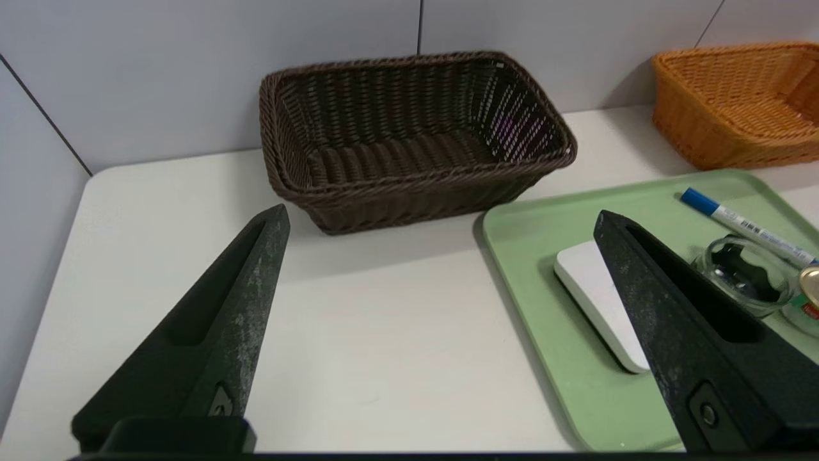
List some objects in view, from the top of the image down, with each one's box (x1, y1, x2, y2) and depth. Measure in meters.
orange wicker basket: [652, 42, 819, 170], 0.632 m
dark brown wicker basket: [260, 51, 576, 234], 0.520 m
green tray: [483, 170, 819, 451], 0.341 m
blue and white marker: [681, 188, 819, 269], 0.437 m
small glass jar: [692, 236, 795, 318], 0.400 m
small glass jar: [783, 266, 819, 337], 0.394 m

